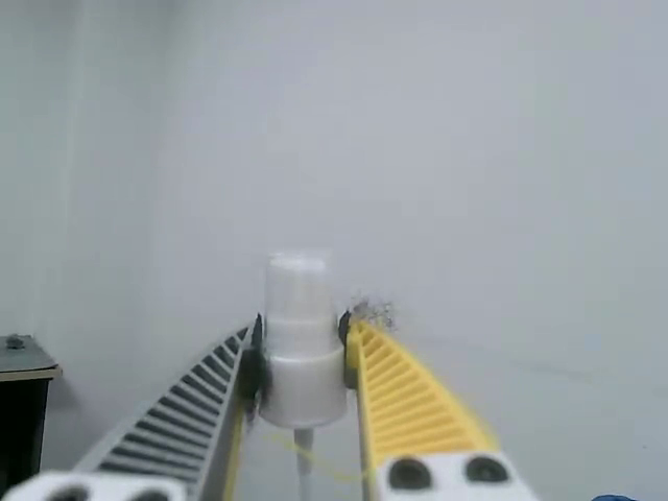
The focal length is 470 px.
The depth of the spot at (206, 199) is 73.4 cm.
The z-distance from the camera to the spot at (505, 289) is 43.8 cm.
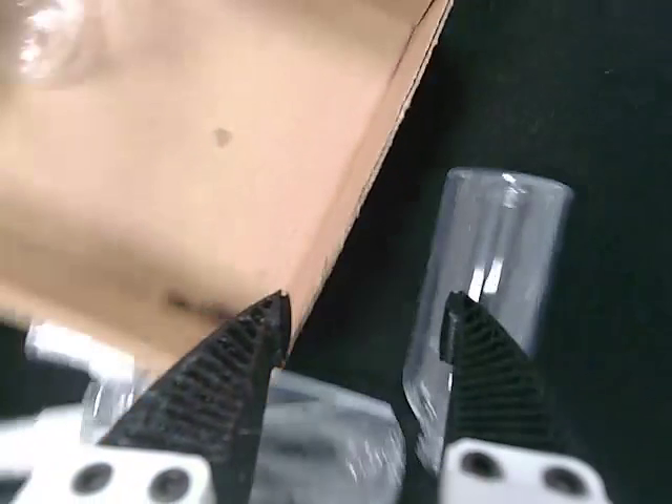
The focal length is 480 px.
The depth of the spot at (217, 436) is 8.6 cm.
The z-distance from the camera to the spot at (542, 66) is 18.8 cm.
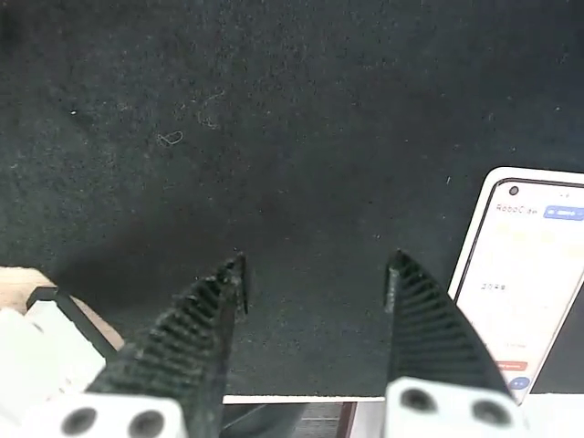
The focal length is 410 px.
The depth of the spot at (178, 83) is 18.5 cm.
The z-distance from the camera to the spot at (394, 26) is 17.9 cm.
